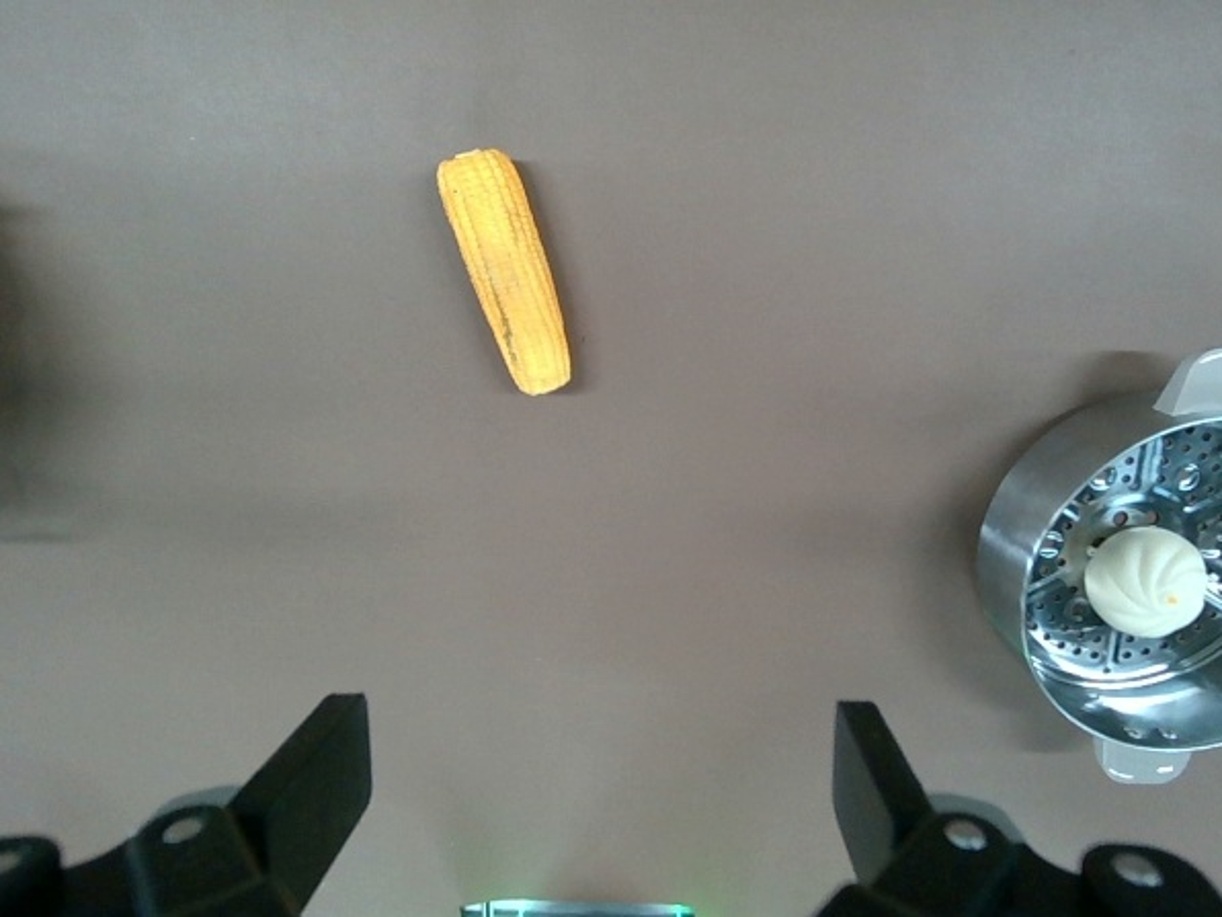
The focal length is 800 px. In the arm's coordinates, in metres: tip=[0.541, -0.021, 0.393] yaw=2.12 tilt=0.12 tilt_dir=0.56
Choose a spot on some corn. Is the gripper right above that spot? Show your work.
Corn: pixel (480, 185)
Going straight down, the gripper lands at: (638, 383)
Gap right in the image ≈ -0.090 m
Gap up in the image ≈ 0.129 m
Image right, in the arm's axes = (cos(yaw), sin(yaw)) = (cos(2.12), sin(2.12)) = (-0.522, 0.853)
Image up, in the arm's axes = (-sin(yaw), cos(yaw)) = (-0.853, -0.522)
Move = gap right × image right + gap up × image up = -0.090 × (-0.522, 0.853) + 0.129 × (-0.853, -0.522) = (-0.063, -0.144) m
New position = tip + move = (0.541, -0.021) + (-0.063, -0.144) = (0.478, -0.165) m
Distance to move = √((-0.063)² + (-0.144)²) = 0.157 m
Lined up (within 0.02 m)? 0.157 ≥ 0.02, so no
